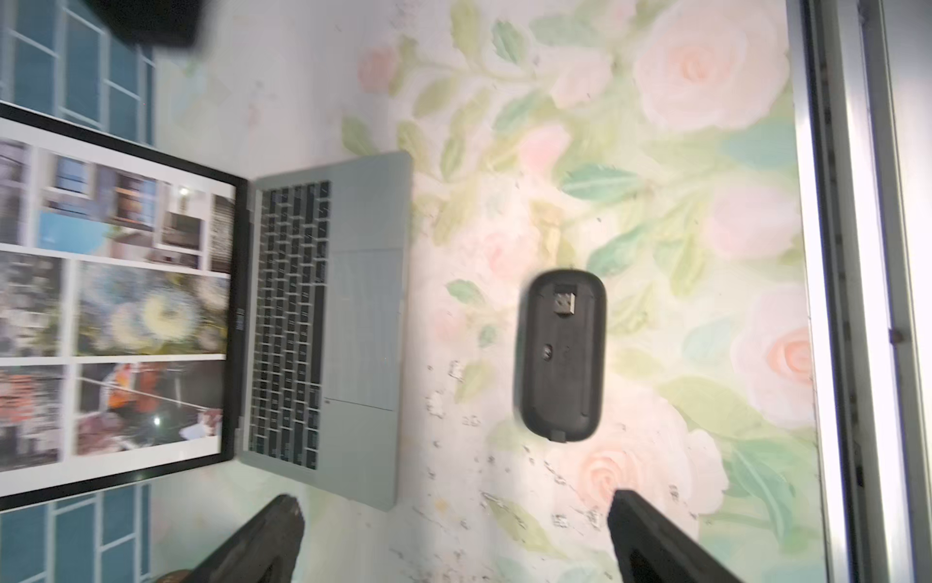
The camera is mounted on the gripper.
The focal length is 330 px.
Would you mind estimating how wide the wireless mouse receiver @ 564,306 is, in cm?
6 centimeters

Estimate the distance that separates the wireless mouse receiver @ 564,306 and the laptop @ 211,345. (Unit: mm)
356 millimeters

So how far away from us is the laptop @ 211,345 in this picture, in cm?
35 centimeters

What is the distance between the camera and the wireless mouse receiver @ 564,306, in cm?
22 centimeters

